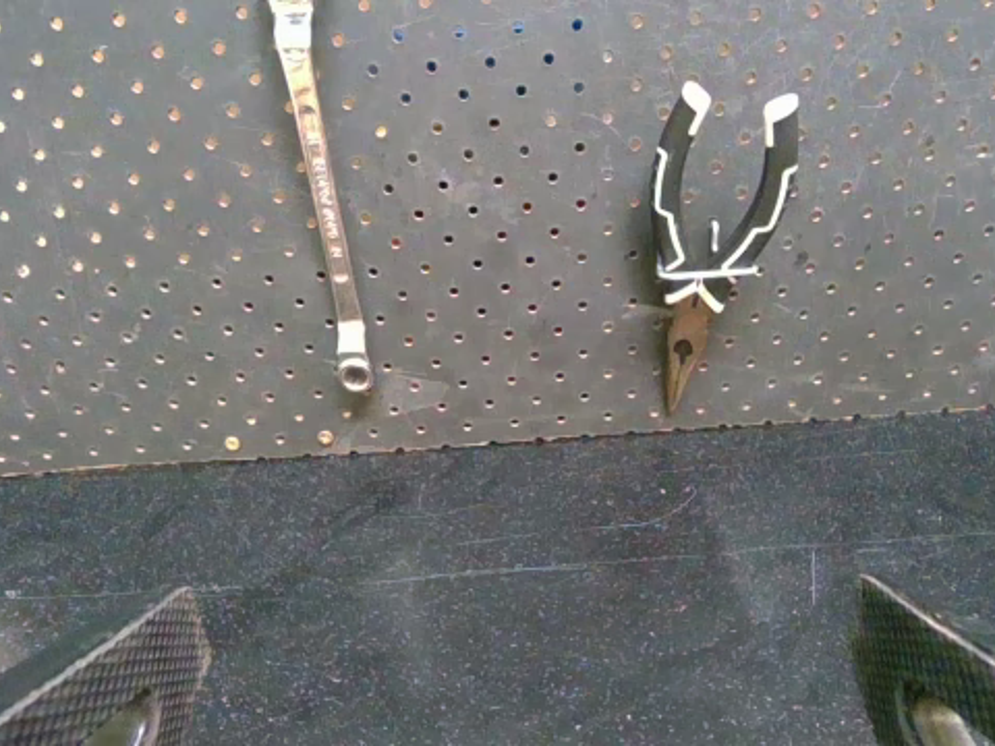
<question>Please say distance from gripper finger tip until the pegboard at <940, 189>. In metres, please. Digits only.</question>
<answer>0.337</answer>
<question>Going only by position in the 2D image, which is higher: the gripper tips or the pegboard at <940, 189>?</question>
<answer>the pegboard at <940, 189></answer>
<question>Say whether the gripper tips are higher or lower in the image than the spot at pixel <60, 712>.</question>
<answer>higher</answer>
